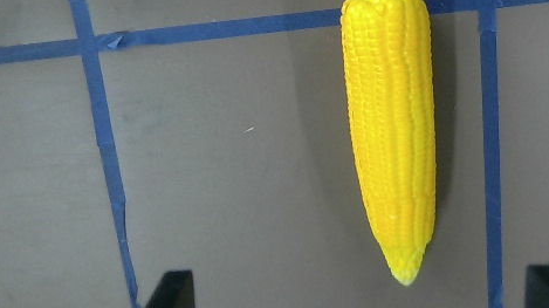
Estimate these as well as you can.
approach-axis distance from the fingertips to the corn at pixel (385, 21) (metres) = 0.12
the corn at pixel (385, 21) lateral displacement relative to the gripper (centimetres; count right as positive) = 2
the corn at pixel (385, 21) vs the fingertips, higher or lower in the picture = higher
